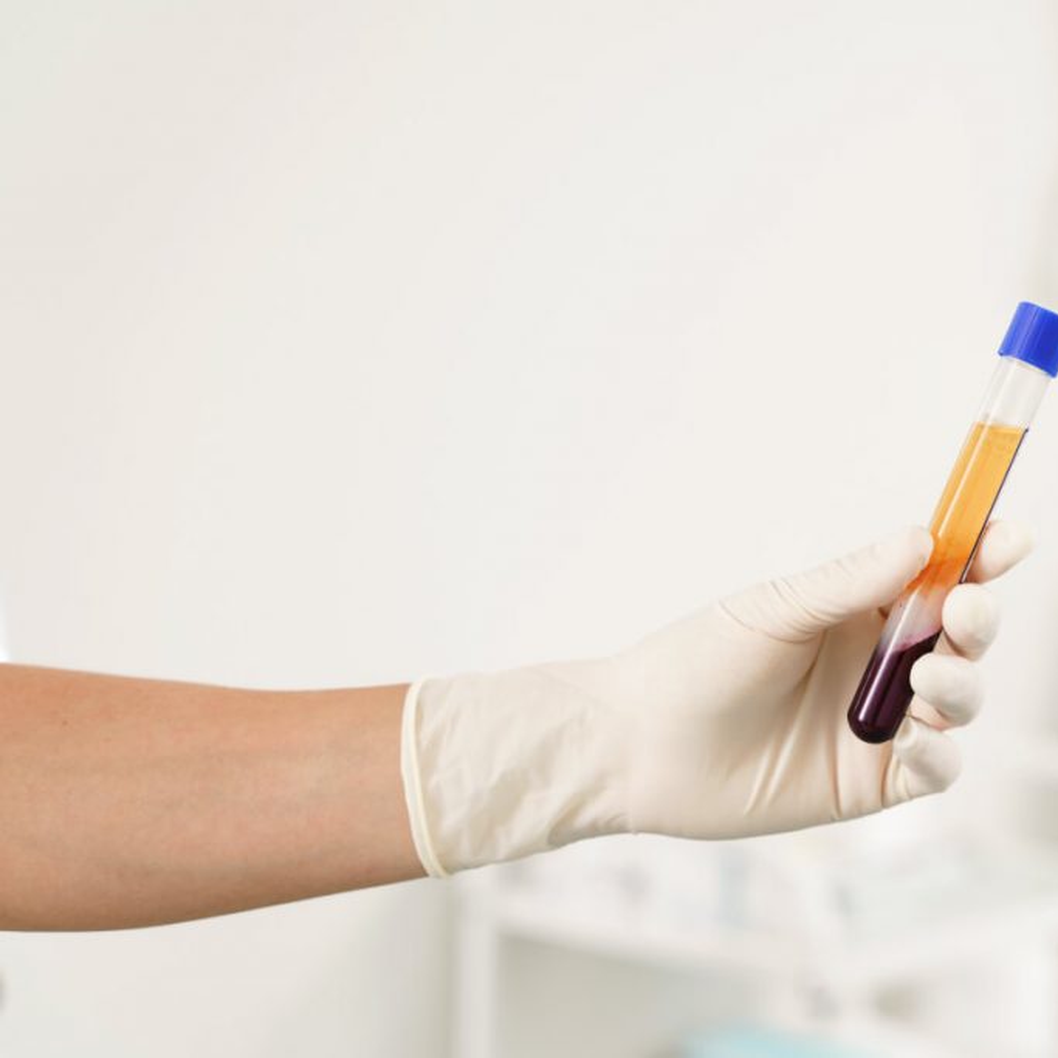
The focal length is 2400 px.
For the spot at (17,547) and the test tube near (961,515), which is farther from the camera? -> The spot at (17,547) sits farther back.
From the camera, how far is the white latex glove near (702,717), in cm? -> It's roughly 65.9 cm from the lens.
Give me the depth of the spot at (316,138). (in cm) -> The camera is 84.0 cm from the spot at (316,138).
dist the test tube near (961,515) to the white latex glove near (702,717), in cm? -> That's roughly 9.2 cm.
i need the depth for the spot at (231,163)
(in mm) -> Approximately 818 mm.
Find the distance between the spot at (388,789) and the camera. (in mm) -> Roughly 648 mm from the viewpoint.
